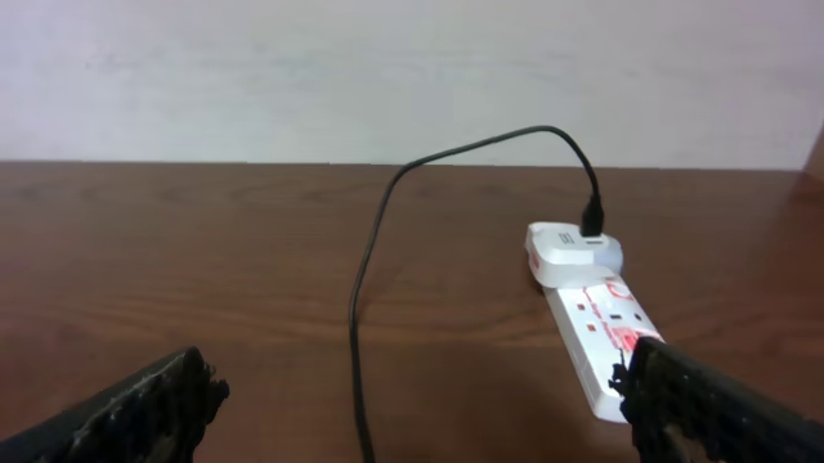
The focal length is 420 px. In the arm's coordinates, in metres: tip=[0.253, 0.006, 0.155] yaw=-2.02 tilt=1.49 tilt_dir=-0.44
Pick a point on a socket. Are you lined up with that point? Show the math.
Socket: at (601, 326)
Where the gripper would land if it went straight down: below the image
Offset right in the image ≈ 0.134 m
Offset up in the image ≈ 0.160 m
Image right, in the arm's axes = (cos(yaw), sin(yaw)) = (cos(-2.02), sin(-2.02)) = (-0.434, -0.901)
Image up, in the arm's axes = (-sin(yaw), cos(yaw)) = (0.901, -0.434)
Move = offset right × image right + offset up × image up = 0.134 × (-0.434, -0.901) + 0.160 × (0.901, -0.434) = (0.086, -0.190) m
New position = tip + move = (0.253, 0.006) + (0.086, -0.190) = (0.339, -0.184) m
Length of the move = √(0.086² + (-0.190)²) = 0.209 m
Lined up (within 0.02 m)? 0.209 ≥ 0.02, so no
